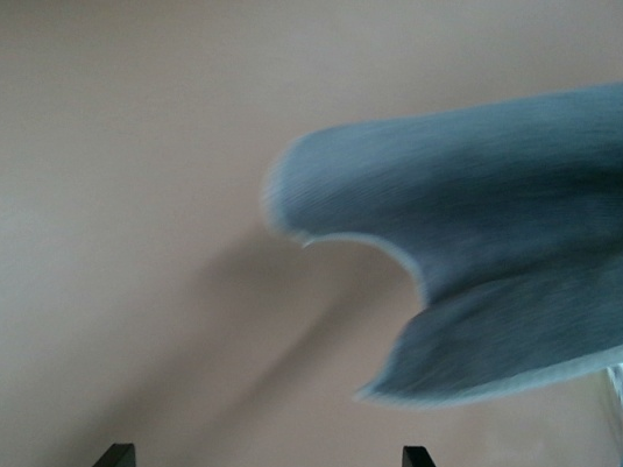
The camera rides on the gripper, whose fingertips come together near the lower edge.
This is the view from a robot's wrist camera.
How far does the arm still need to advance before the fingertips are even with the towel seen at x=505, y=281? 101 millimeters
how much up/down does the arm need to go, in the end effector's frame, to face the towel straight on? Up by 56 millimeters
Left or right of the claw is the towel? Right
